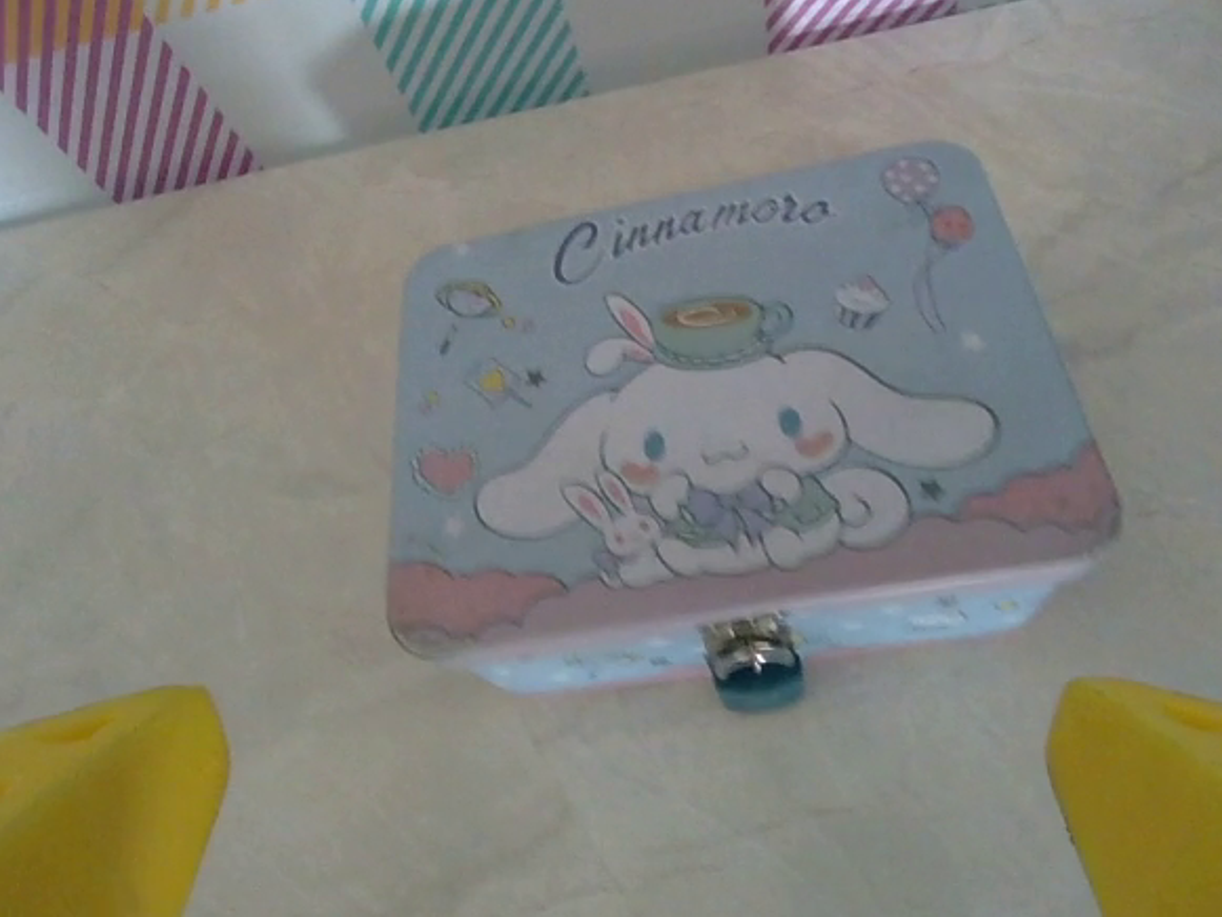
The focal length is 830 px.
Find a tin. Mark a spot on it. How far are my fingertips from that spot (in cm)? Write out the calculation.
Where the fingertips would meet: pixel (634, 726), depth ~ 9.3 cm
Tin: pixel (589, 329), depth ~ 23.4 cm
Forward = object depth - fingertip depth = 23.4 - 9.3 = 14.1 cm
Right of the fingertips ~ -1.0 cm
Down from the fingertips ~ -5.9 cm
Total distance = sqrt(forward**2 + right**2 + down**2) = sqrt(14.1**2 + (-1.0)**2 + (-5.9)**2) = 15.3 cm
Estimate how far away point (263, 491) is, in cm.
32.3
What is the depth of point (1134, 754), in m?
0.08
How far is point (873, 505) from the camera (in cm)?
19.5
